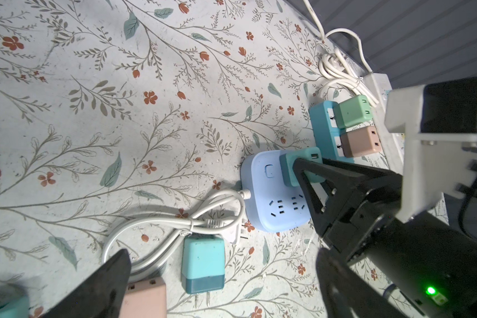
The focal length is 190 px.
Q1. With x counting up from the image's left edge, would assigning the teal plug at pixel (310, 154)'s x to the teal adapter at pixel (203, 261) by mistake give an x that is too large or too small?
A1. too large

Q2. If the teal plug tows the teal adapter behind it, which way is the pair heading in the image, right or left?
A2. right

